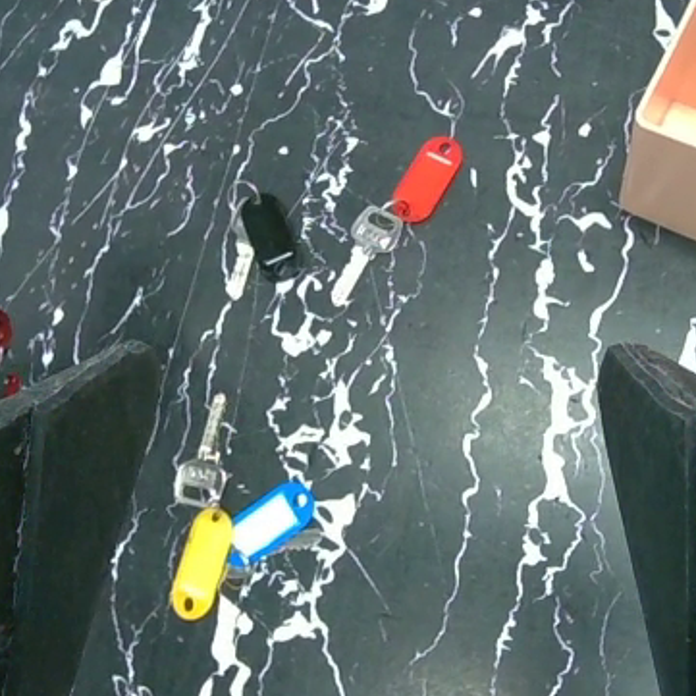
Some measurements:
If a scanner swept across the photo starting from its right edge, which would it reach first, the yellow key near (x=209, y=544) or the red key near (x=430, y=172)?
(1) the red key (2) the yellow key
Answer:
(1)
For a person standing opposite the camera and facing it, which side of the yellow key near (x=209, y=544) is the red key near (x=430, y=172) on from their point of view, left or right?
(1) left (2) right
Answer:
(1)
